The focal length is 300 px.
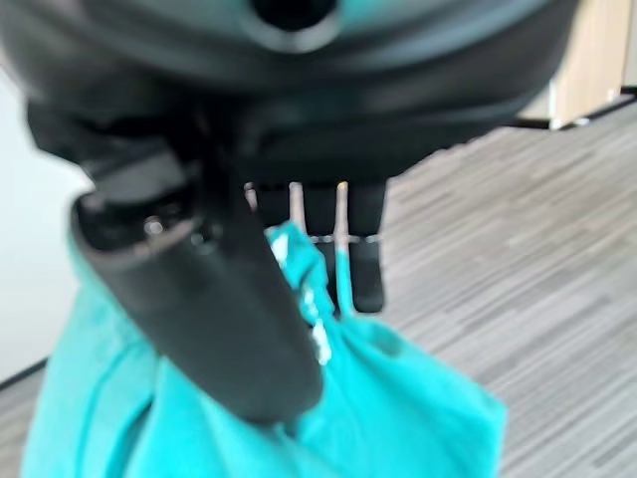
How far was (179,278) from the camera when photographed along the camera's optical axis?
57mm

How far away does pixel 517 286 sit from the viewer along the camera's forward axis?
946 millimetres

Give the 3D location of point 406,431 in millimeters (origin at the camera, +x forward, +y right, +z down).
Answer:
(127, 38, 77)

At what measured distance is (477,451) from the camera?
0.148 m

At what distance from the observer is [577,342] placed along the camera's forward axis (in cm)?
77.5

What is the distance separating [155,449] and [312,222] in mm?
104

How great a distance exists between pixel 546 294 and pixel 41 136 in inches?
44.64

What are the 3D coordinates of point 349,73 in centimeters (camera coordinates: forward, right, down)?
(5.2, 0.6, -3.1)

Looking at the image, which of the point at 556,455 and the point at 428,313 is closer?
the point at 556,455

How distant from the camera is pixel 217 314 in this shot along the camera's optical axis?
0.205 ft

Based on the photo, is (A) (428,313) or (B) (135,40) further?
(A) (428,313)

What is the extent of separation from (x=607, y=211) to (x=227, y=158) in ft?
4.882

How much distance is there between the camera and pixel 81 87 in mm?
52

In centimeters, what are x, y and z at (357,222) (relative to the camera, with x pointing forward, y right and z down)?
(14.6, 2.0, -1.3)

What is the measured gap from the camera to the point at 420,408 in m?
0.132

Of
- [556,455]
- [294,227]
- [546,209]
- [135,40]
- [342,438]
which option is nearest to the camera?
[135,40]

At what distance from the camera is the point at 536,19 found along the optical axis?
0.054m

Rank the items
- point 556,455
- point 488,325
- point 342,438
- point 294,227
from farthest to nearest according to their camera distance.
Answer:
point 488,325 → point 556,455 → point 294,227 → point 342,438

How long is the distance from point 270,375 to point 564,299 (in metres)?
1.094

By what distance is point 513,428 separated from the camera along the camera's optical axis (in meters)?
0.679

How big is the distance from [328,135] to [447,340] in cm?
94.3

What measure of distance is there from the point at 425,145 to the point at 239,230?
0.145 feet

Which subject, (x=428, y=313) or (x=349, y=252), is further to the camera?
(x=428, y=313)
